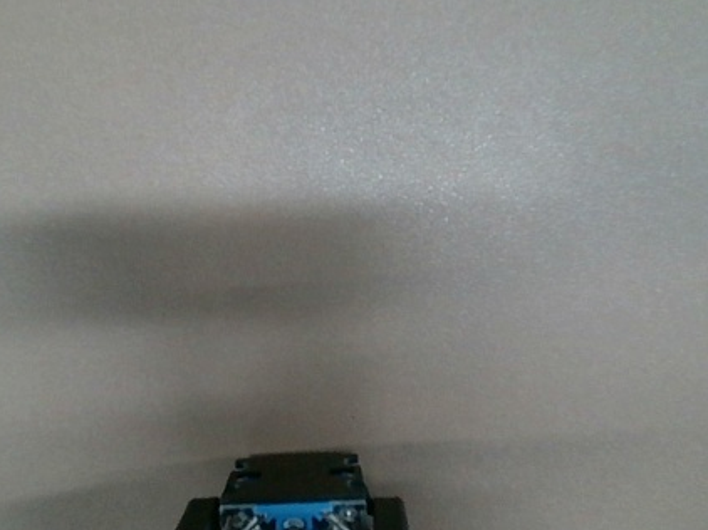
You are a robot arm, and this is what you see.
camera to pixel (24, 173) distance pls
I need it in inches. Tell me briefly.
The depth is 6.1 inches.
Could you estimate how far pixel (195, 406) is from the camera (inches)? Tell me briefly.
That's 6.3 inches.
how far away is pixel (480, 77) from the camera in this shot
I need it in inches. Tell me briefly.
Pixel (480, 77) sits about 6.3 inches away.
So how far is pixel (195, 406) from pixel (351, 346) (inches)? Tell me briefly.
They're about 1.7 inches apart.
